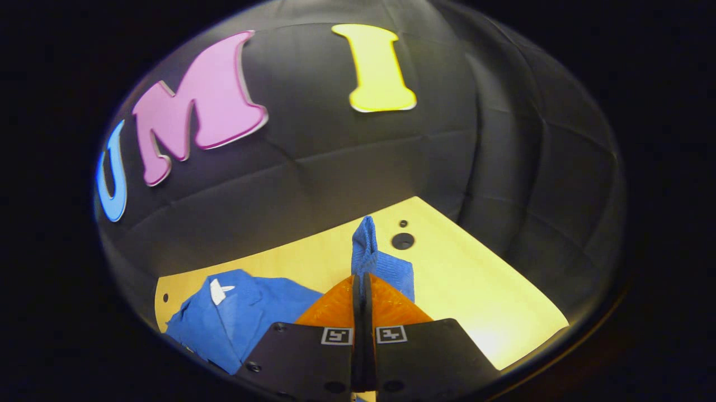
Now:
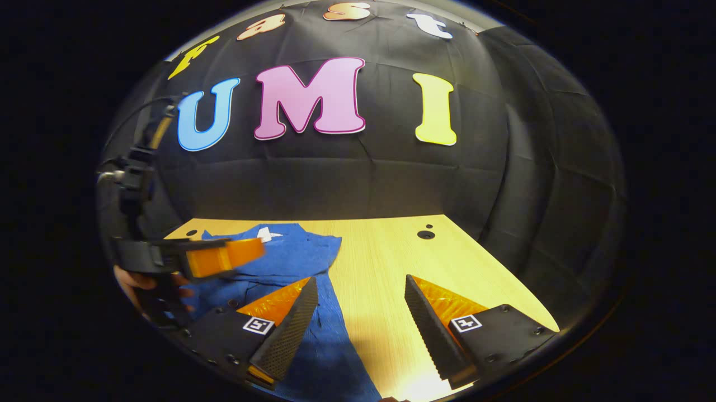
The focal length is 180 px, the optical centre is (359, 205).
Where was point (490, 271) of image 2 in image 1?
[498, 285]
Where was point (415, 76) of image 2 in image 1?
[336, 28]
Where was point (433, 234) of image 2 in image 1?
[412, 238]
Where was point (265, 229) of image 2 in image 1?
[215, 282]
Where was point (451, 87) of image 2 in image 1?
[393, 36]
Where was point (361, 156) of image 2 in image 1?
[278, 160]
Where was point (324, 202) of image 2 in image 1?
[261, 231]
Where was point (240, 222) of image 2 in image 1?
[194, 274]
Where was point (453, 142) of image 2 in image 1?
[412, 103]
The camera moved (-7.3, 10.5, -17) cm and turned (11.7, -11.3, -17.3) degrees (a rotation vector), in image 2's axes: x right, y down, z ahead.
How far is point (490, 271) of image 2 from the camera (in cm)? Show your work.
Same point in image 1: (498, 285)
Lens distortion: too large to triangulate
Estimated depth ≈ 29.6 cm
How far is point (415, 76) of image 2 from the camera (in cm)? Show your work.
Same point in image 1: (336, 28)
Lens distortion: too large to triangulate
Estimated depth ≈ 42.0 cm
